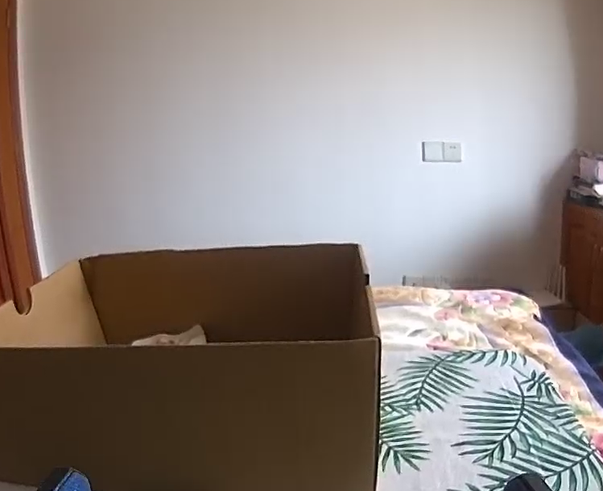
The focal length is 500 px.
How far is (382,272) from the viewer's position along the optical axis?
219.3 centimetres

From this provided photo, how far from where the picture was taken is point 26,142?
2.142 meters

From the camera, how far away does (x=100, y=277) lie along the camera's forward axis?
502 millimetres

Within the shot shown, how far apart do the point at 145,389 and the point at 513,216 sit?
210.5cm

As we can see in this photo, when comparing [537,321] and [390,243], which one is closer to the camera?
[537,321]

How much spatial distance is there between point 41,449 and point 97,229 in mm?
2098

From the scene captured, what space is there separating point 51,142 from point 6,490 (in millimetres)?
2193

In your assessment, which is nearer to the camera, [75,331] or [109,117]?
[75,331]

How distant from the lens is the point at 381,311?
1.330 m

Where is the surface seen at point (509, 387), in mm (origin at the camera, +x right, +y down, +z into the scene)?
(197, 127, 423)

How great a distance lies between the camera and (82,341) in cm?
46.6

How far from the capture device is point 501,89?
1.972 meters

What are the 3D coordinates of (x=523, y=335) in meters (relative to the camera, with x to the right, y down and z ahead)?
(0.551, 0.207, 1.126)

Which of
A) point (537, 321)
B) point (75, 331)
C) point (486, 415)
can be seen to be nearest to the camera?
point (486, 415)

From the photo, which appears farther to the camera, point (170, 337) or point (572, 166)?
point (572, 166)

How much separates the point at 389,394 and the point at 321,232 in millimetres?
1753

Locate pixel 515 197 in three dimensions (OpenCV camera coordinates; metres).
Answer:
(0.949, -0.238, 2.069)

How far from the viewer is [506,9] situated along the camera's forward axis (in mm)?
1889

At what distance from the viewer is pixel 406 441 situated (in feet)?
1.169

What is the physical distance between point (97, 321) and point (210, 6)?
1.860 metres

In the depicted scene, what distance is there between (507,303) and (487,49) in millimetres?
1218

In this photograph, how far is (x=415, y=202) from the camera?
2113 mm

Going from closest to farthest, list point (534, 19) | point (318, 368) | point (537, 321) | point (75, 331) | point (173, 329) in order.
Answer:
point (318, 368)
point (75, 331)
point (173, 329)
point (537, 321)
point (534, 19)
